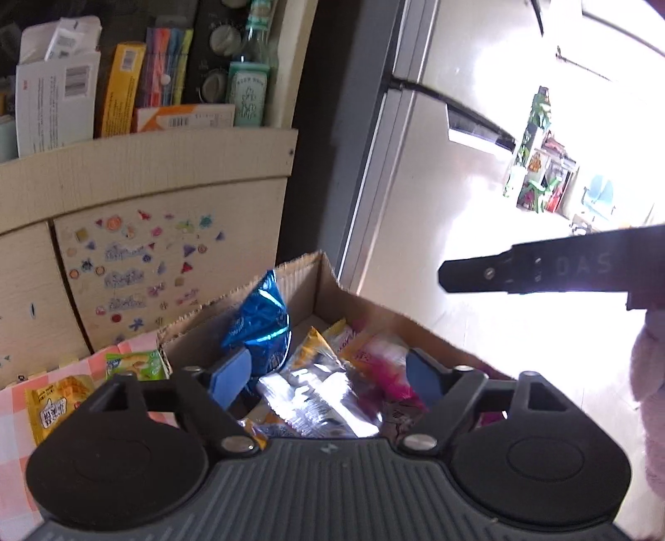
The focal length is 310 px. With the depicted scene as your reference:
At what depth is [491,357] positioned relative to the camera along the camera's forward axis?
0.803m

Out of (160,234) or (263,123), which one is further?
(263,123)

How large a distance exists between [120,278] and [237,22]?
1.048 feet

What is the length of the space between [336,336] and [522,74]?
63.9 cm

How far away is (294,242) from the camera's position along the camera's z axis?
500 mm

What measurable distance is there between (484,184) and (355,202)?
0.330 meters

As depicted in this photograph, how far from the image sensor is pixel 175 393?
0.083m

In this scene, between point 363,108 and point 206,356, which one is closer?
point 206,356

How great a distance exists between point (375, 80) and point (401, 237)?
0.208 metres

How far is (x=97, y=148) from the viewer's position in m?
0.185

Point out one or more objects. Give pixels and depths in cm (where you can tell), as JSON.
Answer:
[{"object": "silver foil packet", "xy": [316, 400]}, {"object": "green packet", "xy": [133, 364], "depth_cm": 24.7}, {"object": "yellow packet", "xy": [54, 402]}, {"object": "open cardboard box", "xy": [374, 310], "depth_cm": 30.5}, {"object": "pink checkered cloth", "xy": [13, 416]}, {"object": "stickered cabinet", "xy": [166, 250], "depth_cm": 28.6}]

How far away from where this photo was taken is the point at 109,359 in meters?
0.247

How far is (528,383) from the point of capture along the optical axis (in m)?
0.077

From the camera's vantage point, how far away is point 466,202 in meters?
0.518

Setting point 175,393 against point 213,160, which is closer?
point 175,393

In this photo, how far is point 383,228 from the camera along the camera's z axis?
0.367 metres

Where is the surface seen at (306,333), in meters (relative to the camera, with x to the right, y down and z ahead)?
(-0.023, 0.058, 0.327)

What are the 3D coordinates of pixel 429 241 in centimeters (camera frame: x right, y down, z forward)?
(16.3, -6.0, 47.8)
